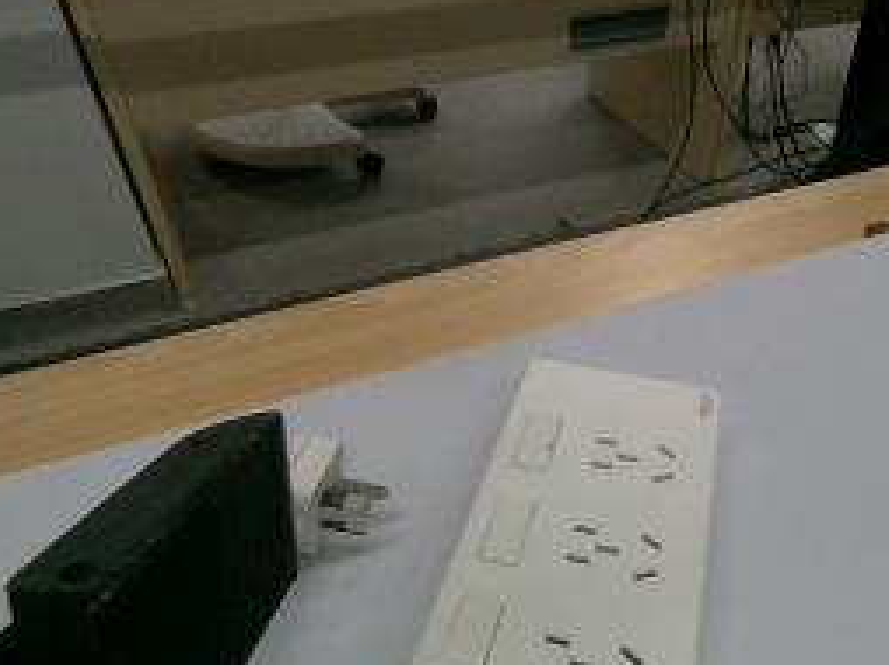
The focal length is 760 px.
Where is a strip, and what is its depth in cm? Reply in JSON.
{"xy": [568, 610], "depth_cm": 24.6}
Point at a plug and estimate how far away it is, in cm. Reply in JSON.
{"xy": [330, 502], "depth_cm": 27.5}
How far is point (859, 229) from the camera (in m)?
0.509
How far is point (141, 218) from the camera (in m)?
1.279
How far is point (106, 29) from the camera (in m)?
1.096
